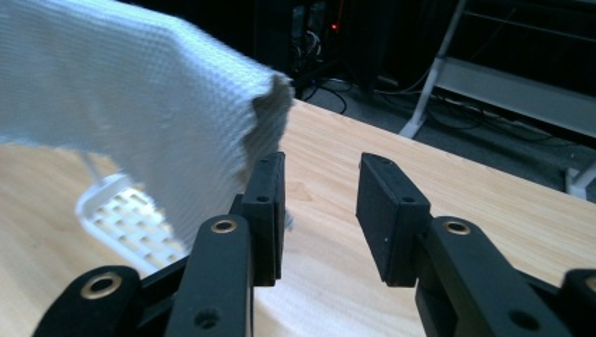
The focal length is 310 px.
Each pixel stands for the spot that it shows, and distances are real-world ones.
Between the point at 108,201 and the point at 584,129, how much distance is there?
5.356ft

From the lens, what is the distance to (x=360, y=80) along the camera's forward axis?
163.5 cm

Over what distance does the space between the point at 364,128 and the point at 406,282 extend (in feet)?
1.182

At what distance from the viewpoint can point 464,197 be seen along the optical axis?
33.2cm

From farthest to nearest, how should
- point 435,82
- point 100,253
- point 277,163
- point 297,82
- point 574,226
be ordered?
1. point 297,82
2. point 435,82
3. point 574,226
4. point 100,253
5. point 277,163

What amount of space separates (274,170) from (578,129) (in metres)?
1.621

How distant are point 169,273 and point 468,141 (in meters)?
1.741

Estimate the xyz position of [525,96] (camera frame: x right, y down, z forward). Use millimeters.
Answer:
(953, -302, 1270)

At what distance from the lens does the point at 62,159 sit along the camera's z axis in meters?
0.337

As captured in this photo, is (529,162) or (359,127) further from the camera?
(529,162)

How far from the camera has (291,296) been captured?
235 millimetres

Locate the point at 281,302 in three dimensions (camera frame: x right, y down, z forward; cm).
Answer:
(-1.2, 10.2, 23.1)

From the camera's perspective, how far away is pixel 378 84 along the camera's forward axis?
1942 millimetres

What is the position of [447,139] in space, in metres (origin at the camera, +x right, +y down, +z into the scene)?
(0.760, -0.144, 1.540)

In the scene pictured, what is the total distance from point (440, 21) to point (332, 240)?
1.736 m

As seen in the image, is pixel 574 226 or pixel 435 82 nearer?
pixel 574 226

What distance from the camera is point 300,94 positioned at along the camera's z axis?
176.6 centimetres

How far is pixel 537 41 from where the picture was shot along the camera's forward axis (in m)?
1.428

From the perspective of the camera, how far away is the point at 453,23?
1.260 m

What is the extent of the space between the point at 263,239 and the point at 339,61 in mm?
2023

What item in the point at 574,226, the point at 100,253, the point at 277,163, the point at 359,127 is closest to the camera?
the point at 277,163

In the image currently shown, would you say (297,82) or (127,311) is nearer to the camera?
(127,311)

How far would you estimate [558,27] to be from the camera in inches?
53.27
